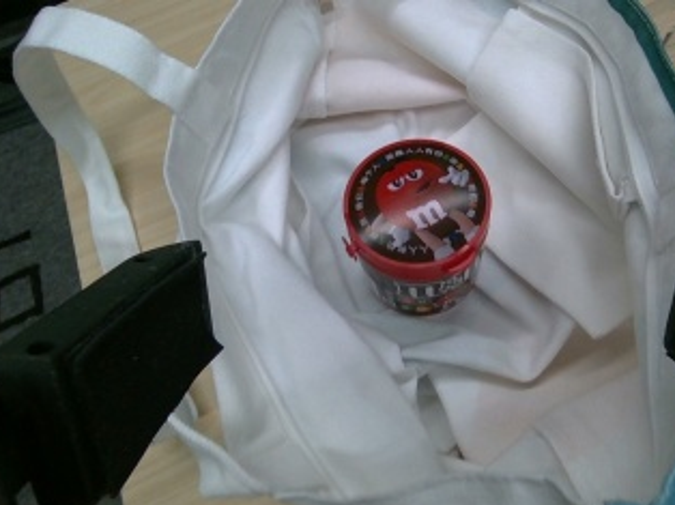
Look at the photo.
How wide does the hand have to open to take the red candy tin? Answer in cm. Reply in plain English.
Somewhere near 5.9 centimeters.
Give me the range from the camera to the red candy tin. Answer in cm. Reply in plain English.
Roughly 19.8 centimeters.
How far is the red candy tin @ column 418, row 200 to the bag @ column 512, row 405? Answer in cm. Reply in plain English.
It's about 10.9 centimeters.
